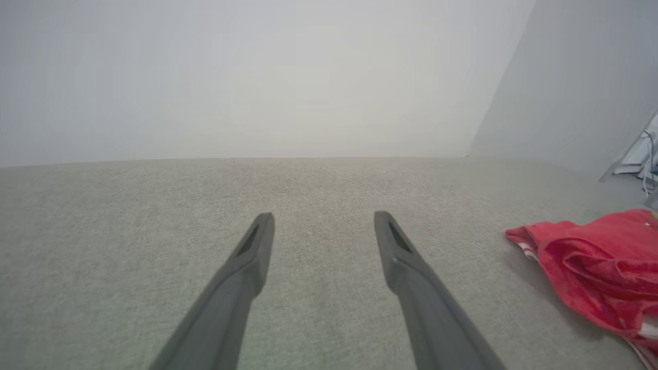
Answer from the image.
Tell which is farther away: the spot at pixel (338, 261) or the pale wall @ (256, 77).
Answer:
pale wall @ (256, 77)
How far does the camera sit from the spot at pixel (545, 343) (m)?
Answer:
0.152
What's the depth of the spot at pixel (176, 127) in this frame (m)?
Answer:
0.440
Camera distance of the spot at pixel (73, 166) (m)?
Answer:
0.281
what is distance of the spot at pixel (379, 25) to the camera
Measure in m.
Answer:
0.453
Does the spot at pixel (233, 340) appear deeper in the image than the spot at pixel (134, 134)?
Answer:
no
How distant is the spot at pixel (233, 340) from the spot at pixel (338, 261) (m)?
Answer:
0.129
